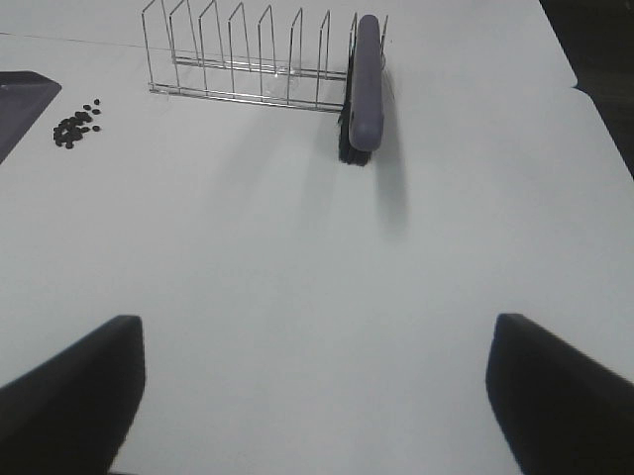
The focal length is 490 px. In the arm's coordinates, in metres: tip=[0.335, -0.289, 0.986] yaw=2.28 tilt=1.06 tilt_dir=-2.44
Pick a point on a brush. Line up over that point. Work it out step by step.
Brush: at (364, 83)
Where the gripper would land: below the image
Offset right in the image ≈ 0.052 m
Offset up in the image ≈ 0.329 m
Image right, in the arm's axes = (cos(yaw), sin(yaw)) = (cos(2.28), sin(2.28)) = (-0.651, 0.759)
Image up, in the arm's axes = (-sin(yaw), cos(yaw)) = (-0.759, -0.651)
Move = offset right * image right + offset up * image up = 0.052 * (-0.651, 0.759) + 0.329 * (-0.759, -0.651) = (-0.284, -0.175) m
New position = tip + move = (0.335, -0.289) + (-0.284, -0.175) = (0.051, -0.464) m
Distance to move = sqrt((-0.284)^2 + (-0.175)^2) = 0.334 m
Lined up to begin with (within 0.02 m)? 0.334 >= 0.02, so no
